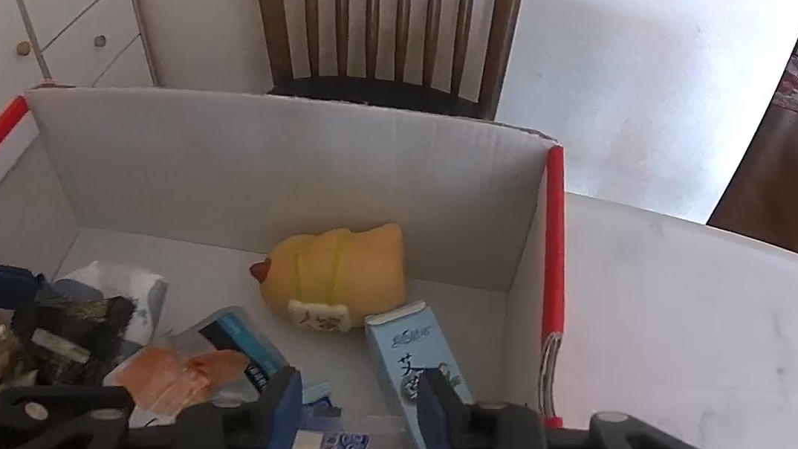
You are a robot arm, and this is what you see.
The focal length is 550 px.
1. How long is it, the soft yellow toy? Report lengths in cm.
I'd put the soft yellow toy at 6.7 centimetres.
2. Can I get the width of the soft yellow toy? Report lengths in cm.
About 4.4 centimetres.
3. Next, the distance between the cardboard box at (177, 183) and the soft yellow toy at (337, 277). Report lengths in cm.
Around 10.9 centimetres, point to point.
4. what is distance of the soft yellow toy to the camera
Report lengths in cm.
Approximately 23.9 centimetres.
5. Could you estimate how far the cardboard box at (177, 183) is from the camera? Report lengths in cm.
I'd say 28.3 centimetres.
